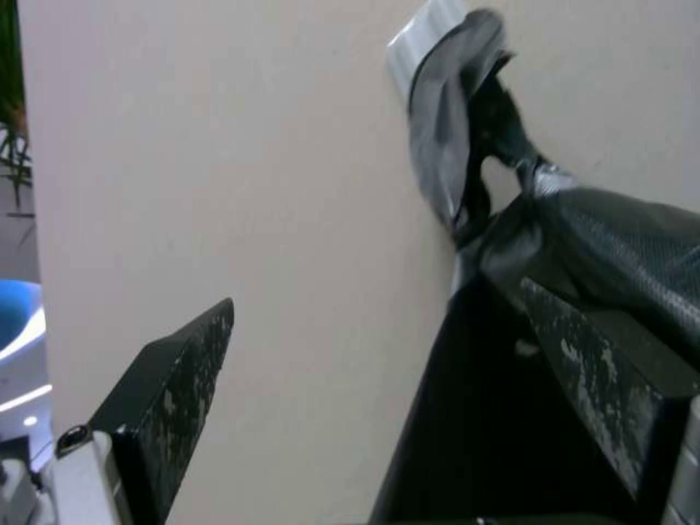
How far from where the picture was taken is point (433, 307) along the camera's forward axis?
0.171 metres

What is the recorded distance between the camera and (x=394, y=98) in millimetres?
190

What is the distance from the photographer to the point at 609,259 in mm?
100

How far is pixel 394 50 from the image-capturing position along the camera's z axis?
0.187 meters

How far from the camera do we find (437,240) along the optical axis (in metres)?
0.173

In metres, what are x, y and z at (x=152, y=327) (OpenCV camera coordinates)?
(-0.172, 0.042, 0.305)

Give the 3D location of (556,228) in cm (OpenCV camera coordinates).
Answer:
(6.9, -0.9, 11.8)

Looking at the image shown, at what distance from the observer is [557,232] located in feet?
0.386

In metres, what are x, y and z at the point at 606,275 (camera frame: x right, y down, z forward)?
(0.073, 0.003, 0.101)

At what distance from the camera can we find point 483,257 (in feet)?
0.491

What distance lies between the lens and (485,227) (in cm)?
15.4

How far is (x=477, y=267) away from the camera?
152mm
